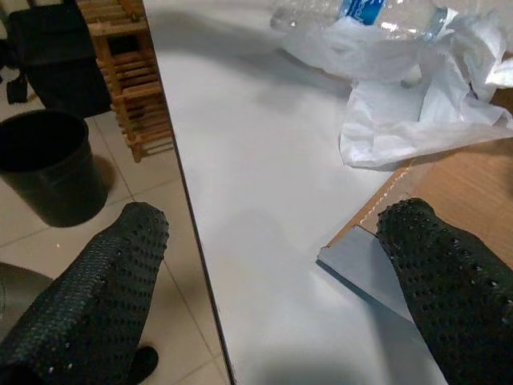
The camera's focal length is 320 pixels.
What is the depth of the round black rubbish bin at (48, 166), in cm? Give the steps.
Physical span ≈ 31.2 cm
Opposite edges: (32, 111), (66, 226)
Span in the image = √((66 − 32)² + (226 − 111)²) = 120 px
Distance = focal length × physical span / span in the image = 320 × 31.2 / 120 = 83.2 cm
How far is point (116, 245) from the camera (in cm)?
6.9
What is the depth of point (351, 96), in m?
0.17
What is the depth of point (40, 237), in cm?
86.5
